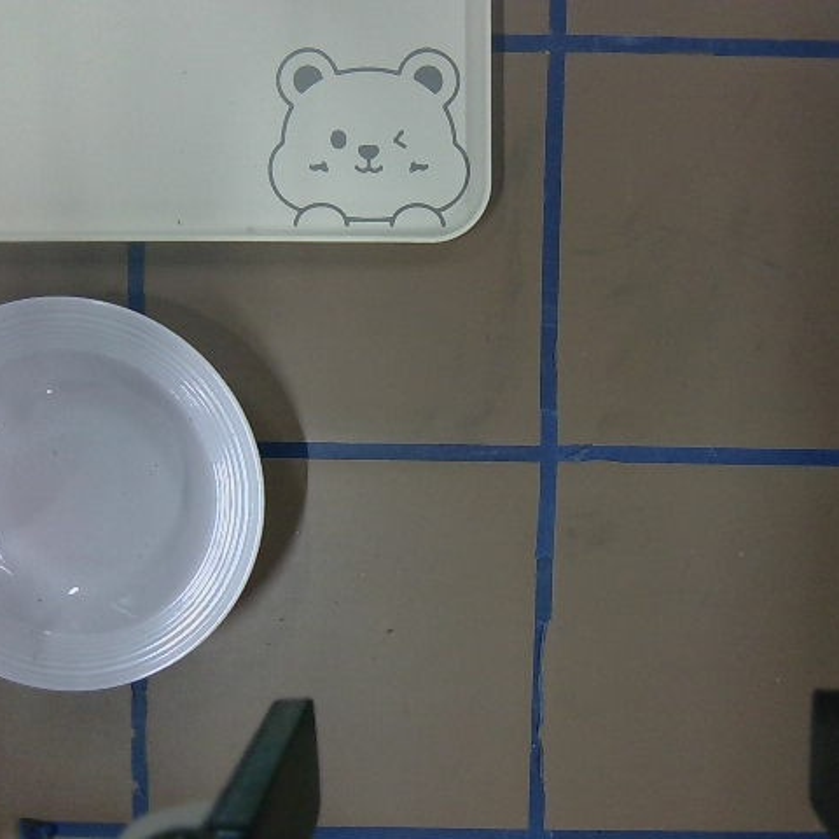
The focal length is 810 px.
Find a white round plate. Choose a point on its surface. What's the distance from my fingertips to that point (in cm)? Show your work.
Where the fingertips would meet: pixel (559, 717), depth ≈ 16.0 cm
White round plate: pixel (100, 502), depth ≈ 48.0 cm
Ahead = object depth - fingertip depth = 48.0 - 16.0 = 32.0 cm
Right of the fingertips ≈ -25.2 cm
Down from the fingertips ≈ -0.7 cm
Straight-line distance = sqrt(ahead^2 + right^2 + down^2) = sqrt(32.0^2 + (-25.2)^2 + (-0.7)^2) = 40.7 cm
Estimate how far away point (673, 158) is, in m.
0.475
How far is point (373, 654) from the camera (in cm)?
49.4
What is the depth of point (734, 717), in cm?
50.0
